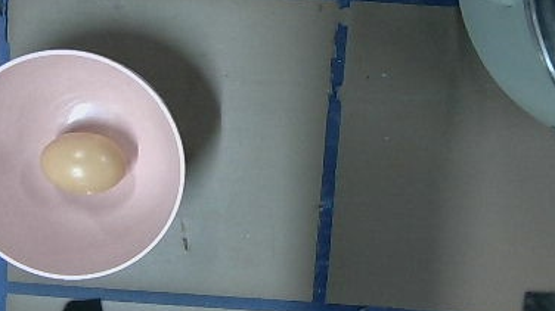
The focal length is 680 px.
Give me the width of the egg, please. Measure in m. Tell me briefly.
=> Maybe 0.06 m.
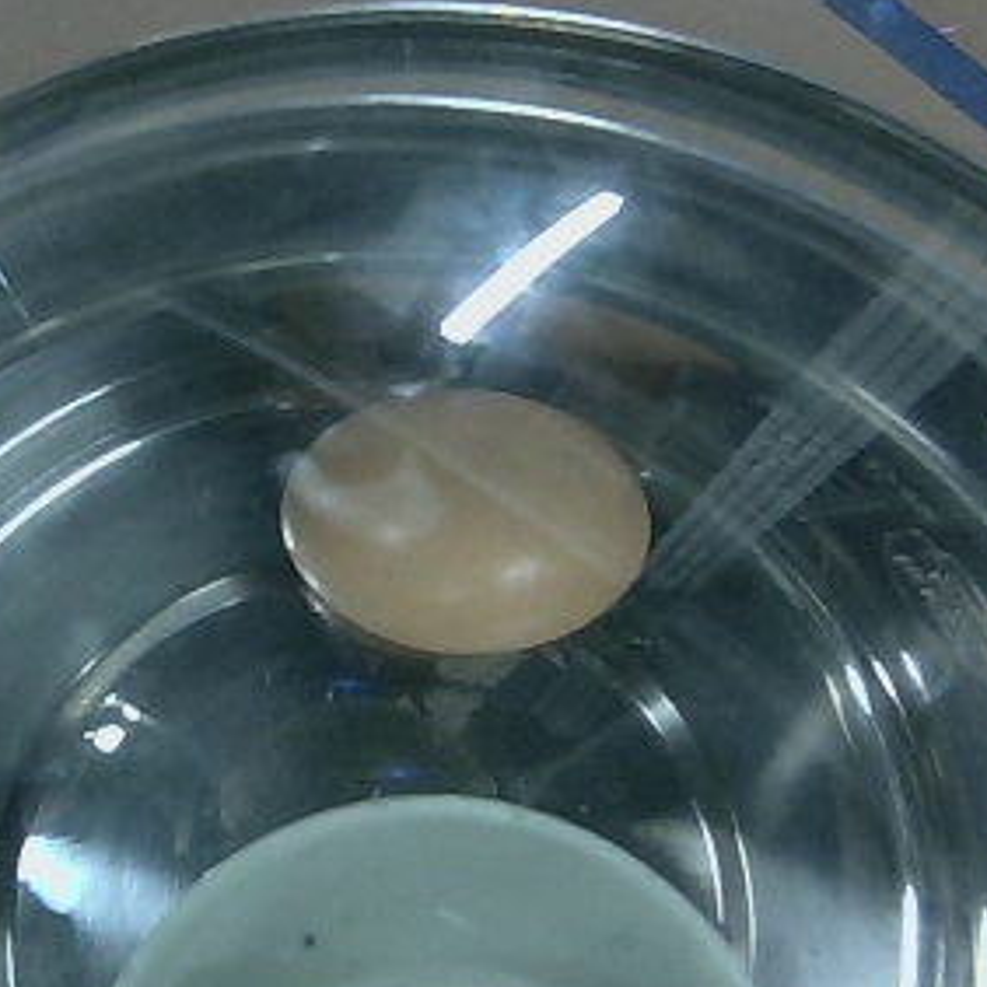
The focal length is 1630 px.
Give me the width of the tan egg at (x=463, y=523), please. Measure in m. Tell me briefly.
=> Maybe 0.06 m.
